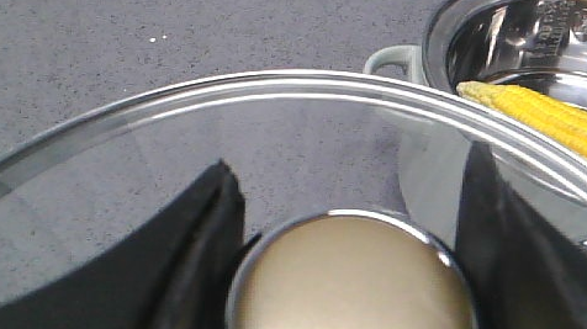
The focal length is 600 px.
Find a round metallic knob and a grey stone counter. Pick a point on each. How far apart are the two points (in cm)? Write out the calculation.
Round metallic knob: pixel (352, 308), depth ~ 9.4 cm
Grey stone counter: pixel (153, 4), depth ~ 64.5 cm
Offset across the image ~ 24.9 cm
Depth offset = 64.5 - 9.4 = 55.1 cm
Straight-line distance = sqrt(offset across the image**2 + depth offset**2) = sqrt(24.9**2 + 55.1**2) = 60.5 cm
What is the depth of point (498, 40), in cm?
45.6
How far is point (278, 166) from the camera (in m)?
0.438
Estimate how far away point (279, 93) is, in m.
0.202
